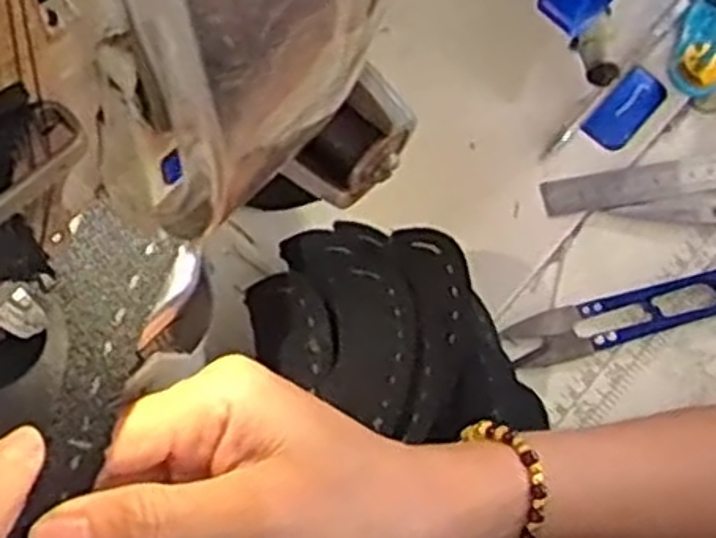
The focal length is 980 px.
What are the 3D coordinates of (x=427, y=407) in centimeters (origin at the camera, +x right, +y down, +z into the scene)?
(2.7, 5.3, 37.4)

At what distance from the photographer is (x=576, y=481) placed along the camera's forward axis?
328mm

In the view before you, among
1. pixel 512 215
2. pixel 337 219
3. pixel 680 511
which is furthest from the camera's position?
pixel 512 215

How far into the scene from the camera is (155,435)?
263mm

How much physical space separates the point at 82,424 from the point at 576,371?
0.914 feet

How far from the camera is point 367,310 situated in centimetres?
37.7

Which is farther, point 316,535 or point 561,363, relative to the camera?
point 561,363

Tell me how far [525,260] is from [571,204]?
4.1cm

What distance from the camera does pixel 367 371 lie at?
0.363 metres

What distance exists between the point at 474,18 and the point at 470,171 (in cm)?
8.1

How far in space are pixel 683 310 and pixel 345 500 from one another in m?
0.282

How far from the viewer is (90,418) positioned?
255mm

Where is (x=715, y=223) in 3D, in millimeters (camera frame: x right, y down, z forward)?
(185, -23, 507)

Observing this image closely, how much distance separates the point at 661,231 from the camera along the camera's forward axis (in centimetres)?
50.8

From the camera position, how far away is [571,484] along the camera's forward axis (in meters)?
0.328

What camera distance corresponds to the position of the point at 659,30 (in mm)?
550

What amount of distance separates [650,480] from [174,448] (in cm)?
17.3

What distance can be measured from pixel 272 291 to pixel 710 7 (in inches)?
13.28

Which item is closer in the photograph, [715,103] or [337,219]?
[337,219]

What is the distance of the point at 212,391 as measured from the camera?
0.875 ft

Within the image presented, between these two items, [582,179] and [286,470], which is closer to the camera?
[286,470]

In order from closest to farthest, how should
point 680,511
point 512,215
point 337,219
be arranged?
point 680,511 → point 337,219 → point 512,215

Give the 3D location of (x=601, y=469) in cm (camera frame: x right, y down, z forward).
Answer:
(8.3, 6.8, 33.5)
